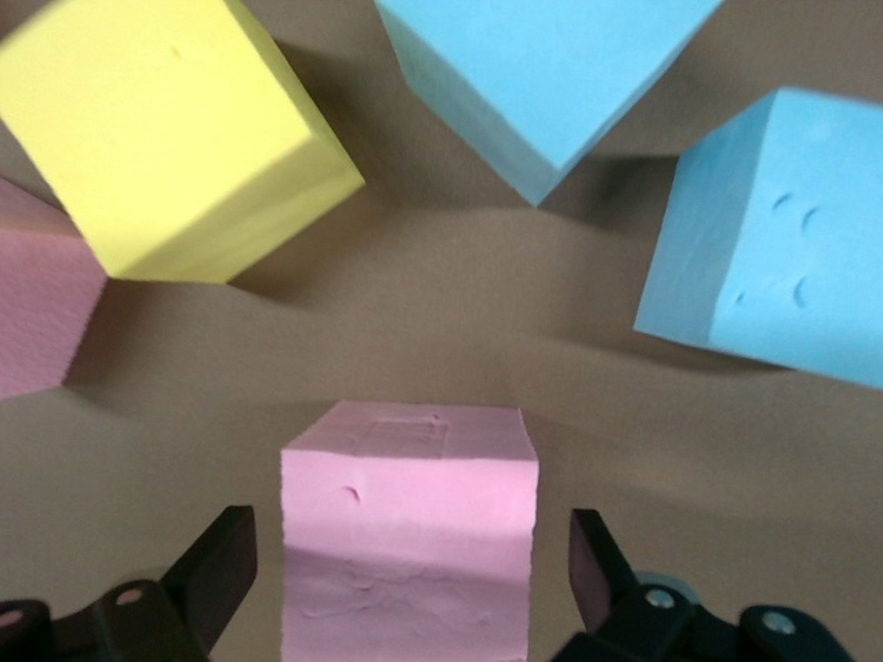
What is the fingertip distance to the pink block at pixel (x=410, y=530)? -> I estimate 3.8 cm.
